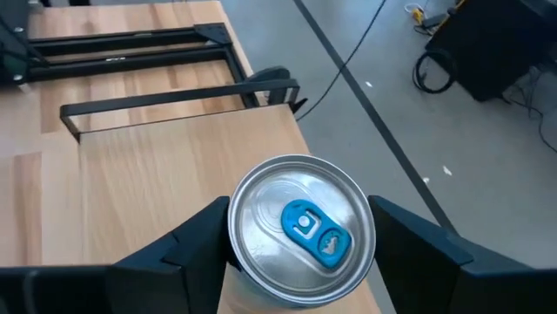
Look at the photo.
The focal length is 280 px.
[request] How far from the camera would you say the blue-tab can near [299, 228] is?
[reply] About 10.0 centimetres.
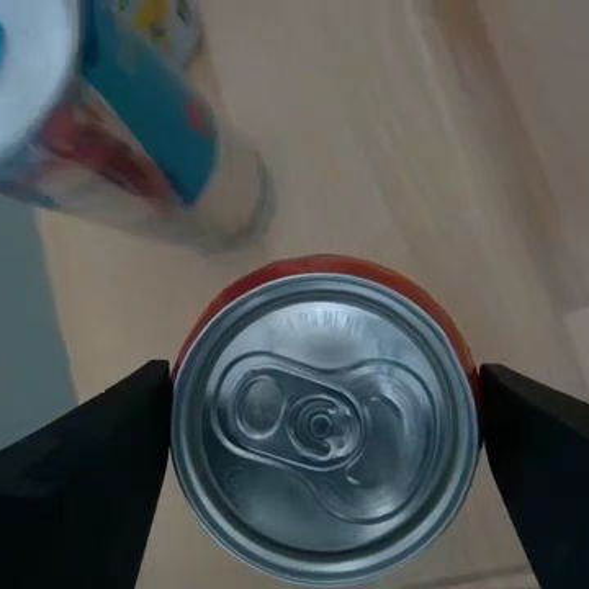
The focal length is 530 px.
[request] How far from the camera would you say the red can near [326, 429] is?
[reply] About 9.7 centimetres.
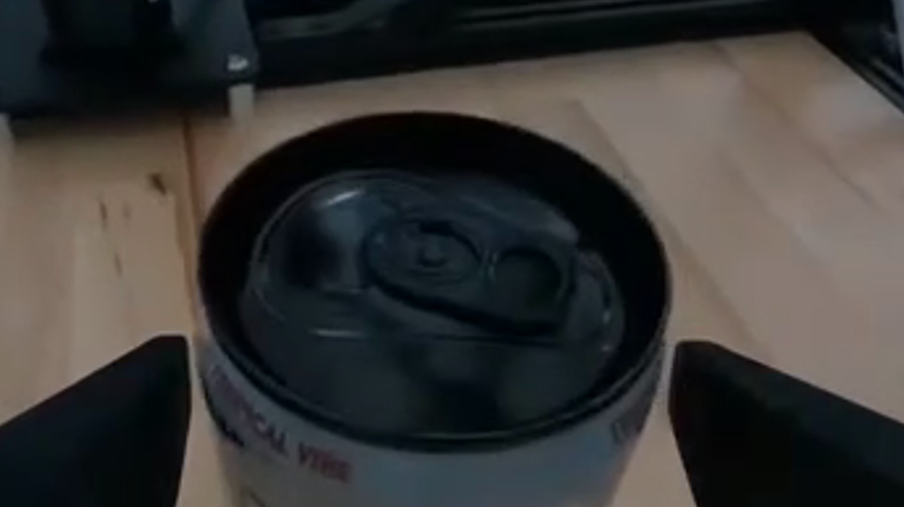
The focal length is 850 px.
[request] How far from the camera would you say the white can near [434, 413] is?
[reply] About 8.3 centimetres.
